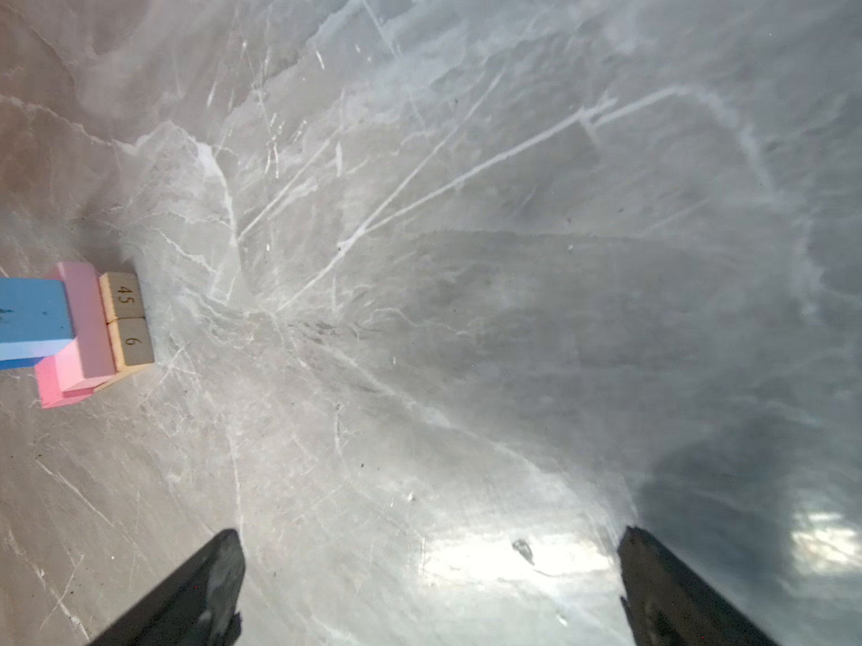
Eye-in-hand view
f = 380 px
The gripper-frame move from the fingertips to the light-blue cube at pixel (24, 313) is 7.5 inches left, 0.5 inches up and 4.1 inches forward.
The fingertips would draw level with the pink bars at pixel (87, 322) after a forward move of 4.8 inches.
The lateral move that lines the hand up with the pink bars at pixel (87, 322) is 7.0 inches left.
Seen from the wrist camera, the tan planks at pixel (128, 327) are offset from the fingertips by 6.4 inches left.
Depth-wise, along the approach, the tan planks at pixel (128, 327) lie in front of the fingers by 5.0 inches.
